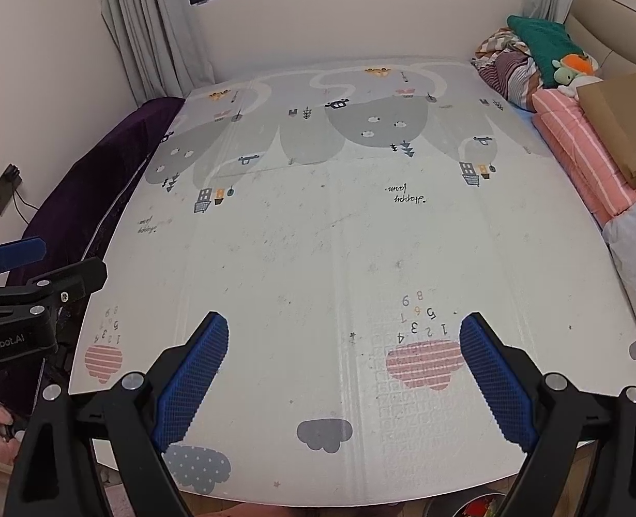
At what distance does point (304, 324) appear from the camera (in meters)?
0.687

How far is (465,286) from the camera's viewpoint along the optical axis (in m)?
0.676

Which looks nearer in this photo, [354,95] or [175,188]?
[175,188]

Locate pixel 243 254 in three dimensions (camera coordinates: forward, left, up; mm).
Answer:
(813, 193, 8)

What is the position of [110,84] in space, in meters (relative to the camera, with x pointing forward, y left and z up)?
(1.200, 1.098, 0.855)

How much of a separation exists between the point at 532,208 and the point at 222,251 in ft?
2.915

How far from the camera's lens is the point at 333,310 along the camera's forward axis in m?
0.695

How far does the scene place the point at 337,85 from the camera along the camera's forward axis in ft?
4.190

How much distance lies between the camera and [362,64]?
1.392 meters

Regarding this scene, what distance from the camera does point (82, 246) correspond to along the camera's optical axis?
0.867 m

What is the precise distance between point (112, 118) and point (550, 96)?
1.976m

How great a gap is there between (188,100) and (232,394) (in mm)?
1490

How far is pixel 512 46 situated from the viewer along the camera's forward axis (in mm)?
995

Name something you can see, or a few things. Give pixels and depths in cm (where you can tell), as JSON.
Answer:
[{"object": "mat", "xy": [369, 234], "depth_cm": 79.3}, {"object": "brown cardboard box", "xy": [634, 125]}]

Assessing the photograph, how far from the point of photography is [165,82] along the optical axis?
1.374 m

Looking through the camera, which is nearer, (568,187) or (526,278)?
(526,278)

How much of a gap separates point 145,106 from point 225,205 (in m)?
0.974

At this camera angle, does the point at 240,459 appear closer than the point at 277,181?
Yes
